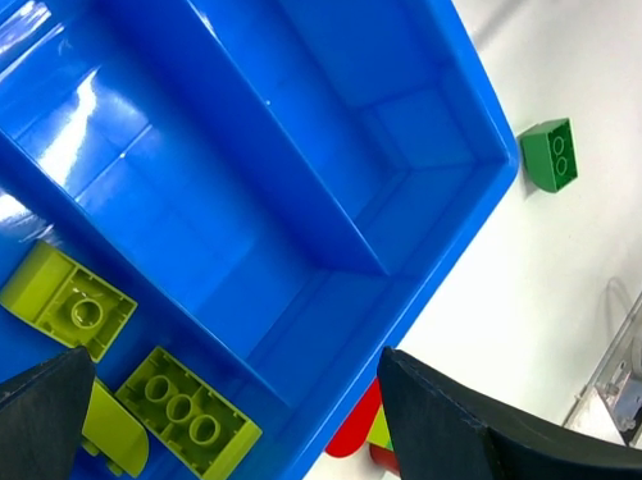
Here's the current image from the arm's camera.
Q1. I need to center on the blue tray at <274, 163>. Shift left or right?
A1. right

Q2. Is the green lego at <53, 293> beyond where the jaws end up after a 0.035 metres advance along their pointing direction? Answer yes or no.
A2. yes

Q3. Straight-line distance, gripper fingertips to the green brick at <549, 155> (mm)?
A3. 336 millimetres

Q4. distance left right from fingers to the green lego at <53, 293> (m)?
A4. left: 0.076 metres

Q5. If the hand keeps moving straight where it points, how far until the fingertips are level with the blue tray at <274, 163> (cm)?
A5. 11.6 centimetres

